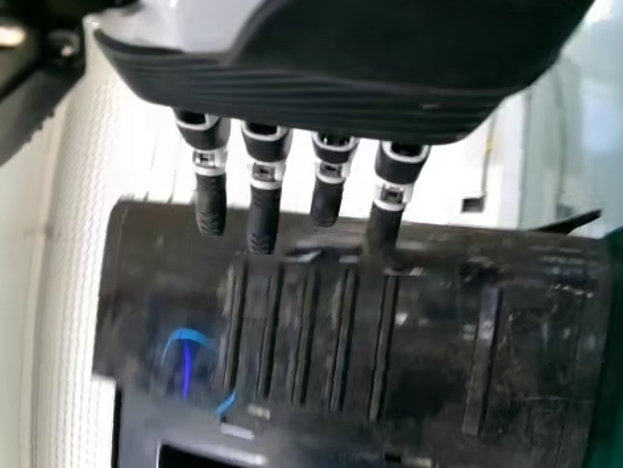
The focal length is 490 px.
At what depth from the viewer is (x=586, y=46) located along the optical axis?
2.031ft

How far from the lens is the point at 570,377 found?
18.5 centimetres

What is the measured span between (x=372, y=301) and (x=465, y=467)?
0.09 meters

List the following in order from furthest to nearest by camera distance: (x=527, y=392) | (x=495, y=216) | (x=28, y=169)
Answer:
(x=28, y=169), (x=495, y=216), (x=527, y=392)

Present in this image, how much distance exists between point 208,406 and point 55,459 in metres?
0.97

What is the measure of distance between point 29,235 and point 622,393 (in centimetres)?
107.6

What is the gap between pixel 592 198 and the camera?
1.977 feet

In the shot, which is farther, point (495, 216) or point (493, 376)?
point (495, 216)

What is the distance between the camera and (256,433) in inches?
8.94

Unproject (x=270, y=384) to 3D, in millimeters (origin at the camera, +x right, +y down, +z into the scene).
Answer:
(-19, 71, 224)

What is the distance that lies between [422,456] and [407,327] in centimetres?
6.0

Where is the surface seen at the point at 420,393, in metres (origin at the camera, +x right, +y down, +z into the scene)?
(0.048, 0.069, 0.204)

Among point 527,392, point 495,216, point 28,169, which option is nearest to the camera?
point 527,392

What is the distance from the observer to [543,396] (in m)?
0.19

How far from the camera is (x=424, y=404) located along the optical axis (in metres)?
0.20

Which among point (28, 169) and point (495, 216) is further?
point (28, 169)

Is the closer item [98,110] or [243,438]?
[243,438]

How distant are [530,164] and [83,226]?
85.4cm

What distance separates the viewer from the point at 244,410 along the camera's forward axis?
22.9 centimetres

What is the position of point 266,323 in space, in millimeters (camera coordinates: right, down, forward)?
(-21, 42, 226)

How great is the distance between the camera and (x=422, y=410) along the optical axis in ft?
0.67

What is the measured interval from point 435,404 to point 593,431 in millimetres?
72

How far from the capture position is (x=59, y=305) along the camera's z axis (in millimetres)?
972
